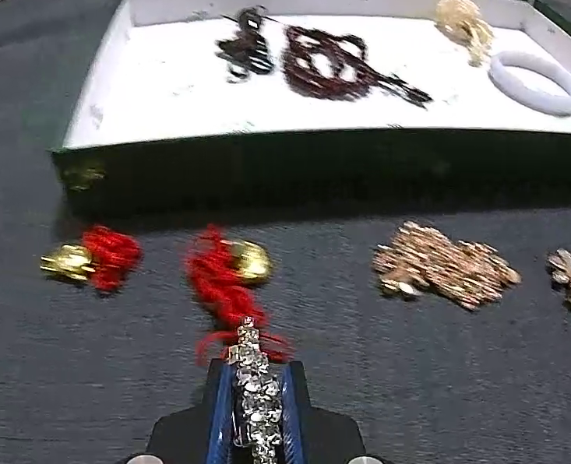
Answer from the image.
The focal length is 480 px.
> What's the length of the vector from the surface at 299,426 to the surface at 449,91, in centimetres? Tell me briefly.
23.6 cm
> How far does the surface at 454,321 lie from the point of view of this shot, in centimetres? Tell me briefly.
15.8 cm.
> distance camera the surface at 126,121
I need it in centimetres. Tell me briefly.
23.3 cm from the camera.
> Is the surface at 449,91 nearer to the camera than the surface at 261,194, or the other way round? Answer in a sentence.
The surface at 261,194 is nearer the lens.
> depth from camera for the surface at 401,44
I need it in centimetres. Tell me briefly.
Close to 30.9 cm.
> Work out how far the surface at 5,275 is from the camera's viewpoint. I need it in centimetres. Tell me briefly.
16.4 cm or so.
